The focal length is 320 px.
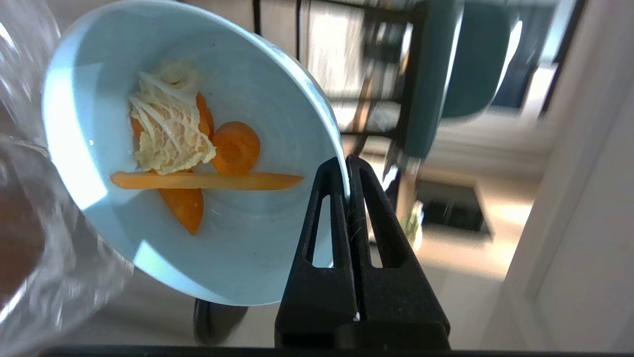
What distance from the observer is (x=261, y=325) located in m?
0.586

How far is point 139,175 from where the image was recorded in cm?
14.6

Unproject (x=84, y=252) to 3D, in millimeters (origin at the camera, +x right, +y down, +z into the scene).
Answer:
(-173, 53, 229)

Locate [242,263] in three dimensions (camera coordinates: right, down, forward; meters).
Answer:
(-0.042, 0.044, 0.169)

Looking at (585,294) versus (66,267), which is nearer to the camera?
(66,267)

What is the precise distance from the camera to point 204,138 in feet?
0.481

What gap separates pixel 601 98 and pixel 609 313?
30.4 cm

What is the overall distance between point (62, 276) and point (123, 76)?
17.3 cm

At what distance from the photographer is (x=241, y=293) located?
0.521ft

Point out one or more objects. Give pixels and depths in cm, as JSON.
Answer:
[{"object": "dish", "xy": [198, 169], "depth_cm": 16.0}]

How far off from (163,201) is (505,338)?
0.668 meters

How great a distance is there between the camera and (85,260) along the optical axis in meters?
0.229

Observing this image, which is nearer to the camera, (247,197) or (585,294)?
(247,197)

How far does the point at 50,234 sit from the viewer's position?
21.6 cm

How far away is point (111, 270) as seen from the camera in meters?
0.239

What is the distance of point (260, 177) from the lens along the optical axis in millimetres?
154

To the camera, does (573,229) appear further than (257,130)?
Yes

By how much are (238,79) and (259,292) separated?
10.2 centimetres
